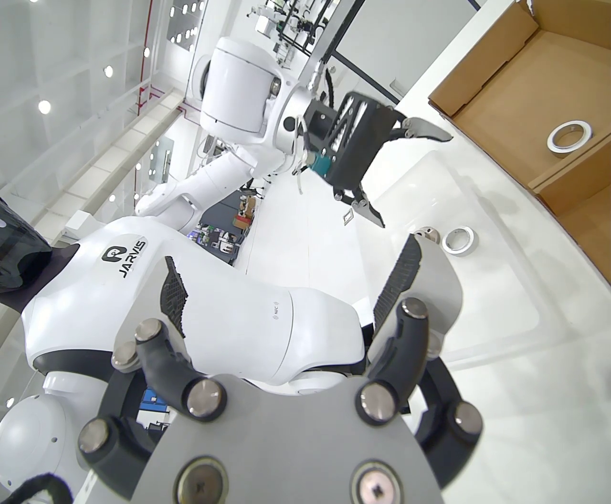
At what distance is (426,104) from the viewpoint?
555mm

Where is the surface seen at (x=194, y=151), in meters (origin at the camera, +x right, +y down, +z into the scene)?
(-2.567, -2.340, 5.850)

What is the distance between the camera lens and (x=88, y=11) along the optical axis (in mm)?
3149

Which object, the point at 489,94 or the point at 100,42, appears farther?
the point at 100,42

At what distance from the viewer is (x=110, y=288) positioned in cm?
32.5

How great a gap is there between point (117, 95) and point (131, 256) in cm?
632.9

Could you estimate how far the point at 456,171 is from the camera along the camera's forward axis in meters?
0.418

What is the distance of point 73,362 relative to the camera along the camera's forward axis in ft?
0.977

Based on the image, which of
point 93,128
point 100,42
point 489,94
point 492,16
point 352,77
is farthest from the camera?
point 93,128

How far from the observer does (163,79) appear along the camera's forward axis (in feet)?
17.632

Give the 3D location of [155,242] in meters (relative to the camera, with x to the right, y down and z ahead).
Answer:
(-0.239, -0.001, 0.393)

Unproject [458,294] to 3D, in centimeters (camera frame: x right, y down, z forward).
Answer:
(5.6, 1.8, 7.6)

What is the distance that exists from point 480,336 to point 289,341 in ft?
1.045

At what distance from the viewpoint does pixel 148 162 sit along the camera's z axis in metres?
5.610

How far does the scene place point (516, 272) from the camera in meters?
0.282

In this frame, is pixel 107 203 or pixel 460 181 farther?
pixel 107 203

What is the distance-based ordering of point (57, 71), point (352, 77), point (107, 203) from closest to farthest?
point (352, 77) → point (57, 71) → point (107, 203)

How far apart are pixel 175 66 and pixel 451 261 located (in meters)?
7.024

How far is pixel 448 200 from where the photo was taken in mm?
411

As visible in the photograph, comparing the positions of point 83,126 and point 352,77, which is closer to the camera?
point 352,77

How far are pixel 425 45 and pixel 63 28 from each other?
507.5 cm

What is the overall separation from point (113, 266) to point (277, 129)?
12.34 inches

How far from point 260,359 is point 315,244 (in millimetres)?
2078
